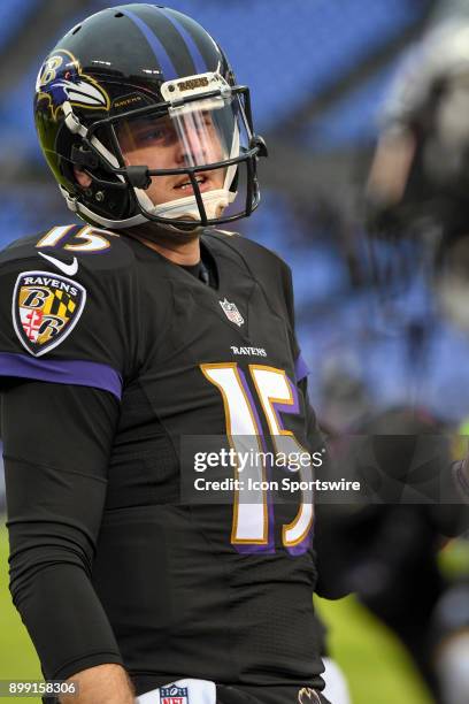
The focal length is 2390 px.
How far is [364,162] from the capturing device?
15219mm

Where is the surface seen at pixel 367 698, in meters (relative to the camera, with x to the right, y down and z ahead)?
(0.50, 1.30, 8.98)

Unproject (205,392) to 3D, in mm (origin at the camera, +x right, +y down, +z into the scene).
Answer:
(-40, 55, 3219)

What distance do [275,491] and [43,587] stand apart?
53cm

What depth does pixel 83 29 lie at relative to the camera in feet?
12.3

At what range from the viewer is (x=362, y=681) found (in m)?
9.41

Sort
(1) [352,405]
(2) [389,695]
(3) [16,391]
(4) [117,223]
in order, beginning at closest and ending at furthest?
(3) [16,391] → (4) [117,223] → (2) [389,695] → (1) [352,405]

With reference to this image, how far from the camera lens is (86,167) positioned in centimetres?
372

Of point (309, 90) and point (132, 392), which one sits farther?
point (309, 90)

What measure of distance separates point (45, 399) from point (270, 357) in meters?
0.56

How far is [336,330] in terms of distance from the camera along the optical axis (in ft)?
54.6

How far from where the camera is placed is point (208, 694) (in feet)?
9.82

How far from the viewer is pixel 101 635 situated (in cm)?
284

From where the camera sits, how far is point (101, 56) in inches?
143

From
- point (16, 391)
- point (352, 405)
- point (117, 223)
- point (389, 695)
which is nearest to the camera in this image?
point (16, 391)

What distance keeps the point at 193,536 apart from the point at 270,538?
142mm

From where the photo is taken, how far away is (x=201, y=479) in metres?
3.12

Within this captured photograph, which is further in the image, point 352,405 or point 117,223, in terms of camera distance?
point 352,405

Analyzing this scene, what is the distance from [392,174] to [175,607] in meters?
8.16

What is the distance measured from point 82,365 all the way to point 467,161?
7612 millimetres

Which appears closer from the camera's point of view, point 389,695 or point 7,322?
point 7,322

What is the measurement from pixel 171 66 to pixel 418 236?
691 cm

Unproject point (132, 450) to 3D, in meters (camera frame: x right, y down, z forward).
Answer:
(-0.13, 0.13, 3.15)
